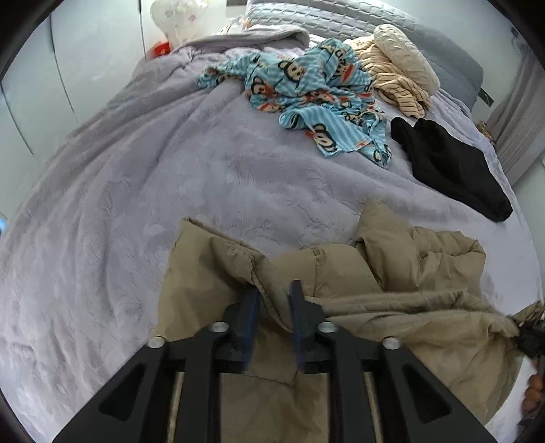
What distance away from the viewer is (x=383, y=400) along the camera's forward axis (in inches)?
1.85

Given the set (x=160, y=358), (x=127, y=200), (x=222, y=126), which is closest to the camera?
(x=160, y=358)

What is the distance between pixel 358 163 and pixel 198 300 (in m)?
0.328

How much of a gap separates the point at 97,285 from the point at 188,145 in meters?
0.263

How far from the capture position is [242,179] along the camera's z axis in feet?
0.960

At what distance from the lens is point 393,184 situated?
31.6cm

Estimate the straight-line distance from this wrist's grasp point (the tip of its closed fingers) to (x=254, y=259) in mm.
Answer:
25

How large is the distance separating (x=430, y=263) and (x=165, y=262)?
31.6 cm

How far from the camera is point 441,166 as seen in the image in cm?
35.2

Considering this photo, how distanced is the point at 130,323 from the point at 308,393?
0.633 feet

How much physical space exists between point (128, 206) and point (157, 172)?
2.95 inches

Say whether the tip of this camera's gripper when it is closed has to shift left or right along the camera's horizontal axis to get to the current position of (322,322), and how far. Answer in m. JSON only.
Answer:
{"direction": "right", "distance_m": 0.020}

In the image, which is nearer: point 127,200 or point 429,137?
point 127,200

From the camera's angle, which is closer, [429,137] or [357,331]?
[357,331]

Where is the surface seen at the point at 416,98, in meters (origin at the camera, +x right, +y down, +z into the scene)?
(0.527, -0.499, 0.526)

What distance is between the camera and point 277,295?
119 millimetres

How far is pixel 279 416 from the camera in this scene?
0.125 metres

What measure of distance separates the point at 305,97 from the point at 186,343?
46.5 centimetres

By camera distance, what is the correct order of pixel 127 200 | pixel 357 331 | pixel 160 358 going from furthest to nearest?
pixel 127 200
pixel 357 331
pixel 160 358

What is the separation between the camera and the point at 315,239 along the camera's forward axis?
255 mm

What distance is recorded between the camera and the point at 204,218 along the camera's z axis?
258 millimetres

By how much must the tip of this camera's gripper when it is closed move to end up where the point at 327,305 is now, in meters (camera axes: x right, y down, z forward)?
(0.042, 0.020, 0.021)

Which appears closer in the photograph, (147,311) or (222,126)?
(147,311)

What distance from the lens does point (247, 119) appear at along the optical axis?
361 mm

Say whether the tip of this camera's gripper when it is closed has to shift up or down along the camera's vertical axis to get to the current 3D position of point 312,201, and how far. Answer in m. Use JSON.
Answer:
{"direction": "up", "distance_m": 0.078}

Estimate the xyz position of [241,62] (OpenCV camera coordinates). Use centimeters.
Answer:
(-8.2, -43.9, 40.7)

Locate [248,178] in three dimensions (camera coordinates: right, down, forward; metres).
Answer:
(-0.036, -0.079, 0.293)
